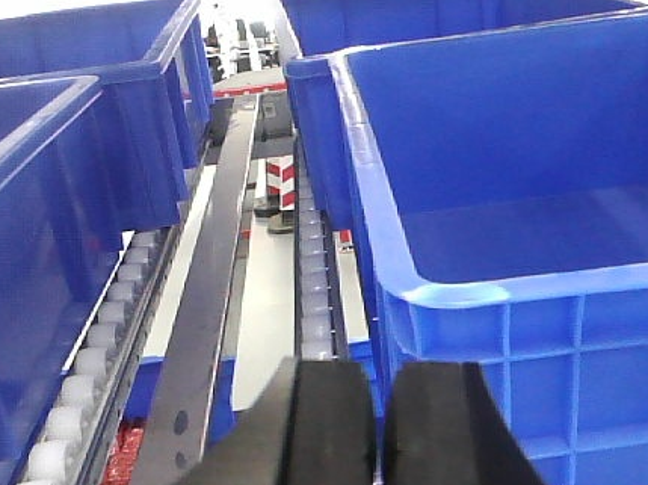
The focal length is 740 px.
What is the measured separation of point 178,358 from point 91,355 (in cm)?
8.2

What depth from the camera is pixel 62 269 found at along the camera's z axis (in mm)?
566

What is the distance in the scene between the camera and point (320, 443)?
98 mm

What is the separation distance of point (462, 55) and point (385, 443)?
57.6 centimetres

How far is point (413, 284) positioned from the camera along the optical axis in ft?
0.862

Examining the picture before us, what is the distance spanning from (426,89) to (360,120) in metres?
0.200

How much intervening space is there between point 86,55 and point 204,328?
618 mm

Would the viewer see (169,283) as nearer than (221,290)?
No

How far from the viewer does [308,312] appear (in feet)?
1.908

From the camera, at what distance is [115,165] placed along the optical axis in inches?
28.97

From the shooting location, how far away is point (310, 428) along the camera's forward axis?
101 millimetres

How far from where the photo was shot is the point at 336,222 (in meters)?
0.716

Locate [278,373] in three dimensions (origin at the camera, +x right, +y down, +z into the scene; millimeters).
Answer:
(-7, 20, 113)

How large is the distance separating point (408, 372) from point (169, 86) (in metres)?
0.763

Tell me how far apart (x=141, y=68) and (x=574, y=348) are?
573 mm

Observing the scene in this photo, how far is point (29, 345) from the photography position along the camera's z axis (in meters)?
0.492

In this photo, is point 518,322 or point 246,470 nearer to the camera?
point 246,470

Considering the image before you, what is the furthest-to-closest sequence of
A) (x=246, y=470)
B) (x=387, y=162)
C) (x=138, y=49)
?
(x=138, y=49) > (x=387, y=162) > (x=246, y=470)

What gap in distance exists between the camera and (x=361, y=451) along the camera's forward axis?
0.319ft

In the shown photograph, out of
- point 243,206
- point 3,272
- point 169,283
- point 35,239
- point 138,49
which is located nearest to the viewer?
point 3,272

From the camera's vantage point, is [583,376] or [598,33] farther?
[598,33]

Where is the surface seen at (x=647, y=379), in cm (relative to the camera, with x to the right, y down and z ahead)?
(12.3, 5.2, 28.0)

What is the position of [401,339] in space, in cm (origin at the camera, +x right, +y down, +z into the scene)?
(2.8, 3.5, 27.0)
